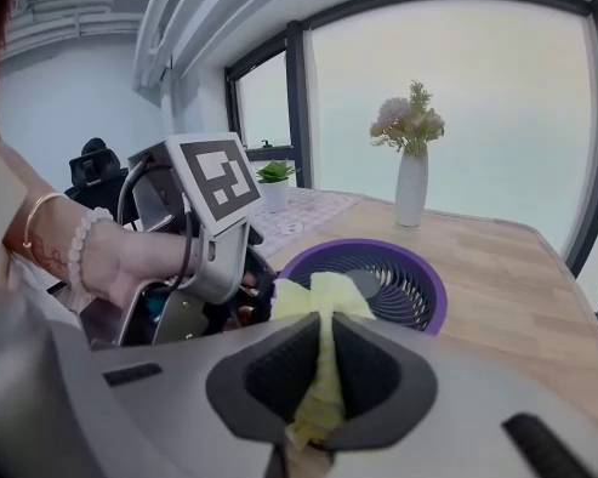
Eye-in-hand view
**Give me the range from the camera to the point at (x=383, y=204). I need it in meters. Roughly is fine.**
0.55 meters

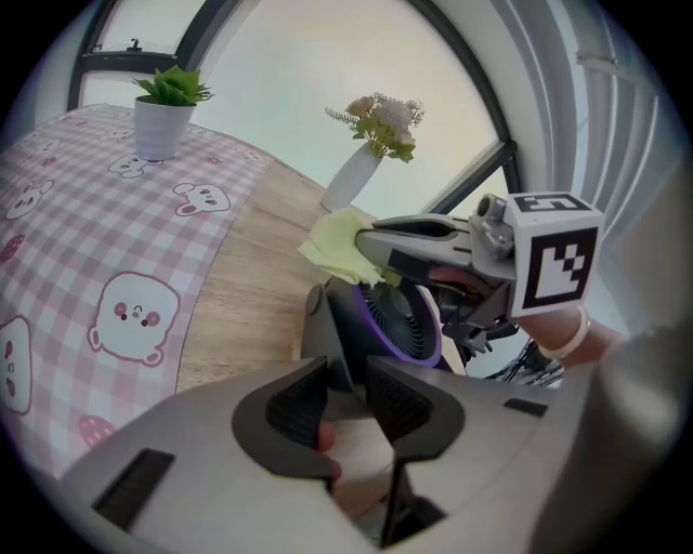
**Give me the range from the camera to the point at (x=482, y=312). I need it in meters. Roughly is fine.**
0.10 meters

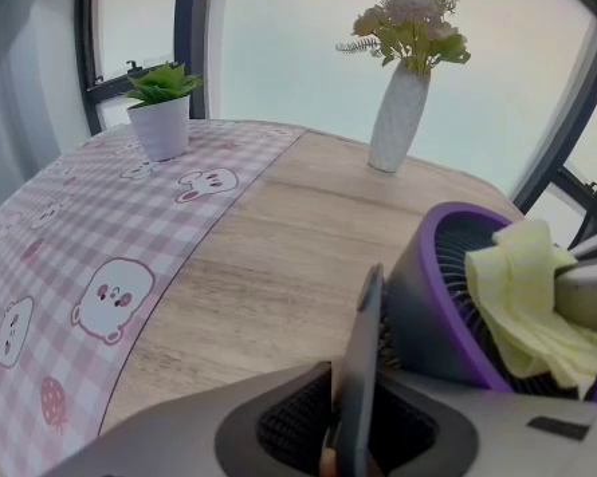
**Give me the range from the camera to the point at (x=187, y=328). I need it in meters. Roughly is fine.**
0.13 meters

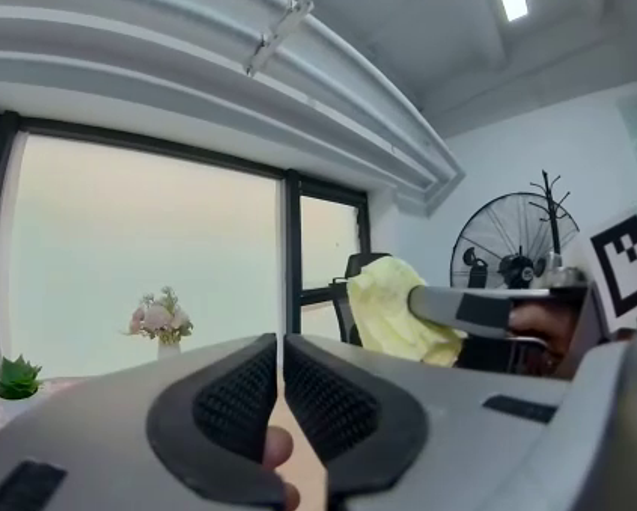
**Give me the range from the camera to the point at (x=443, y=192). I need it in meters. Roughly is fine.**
2.64 meters

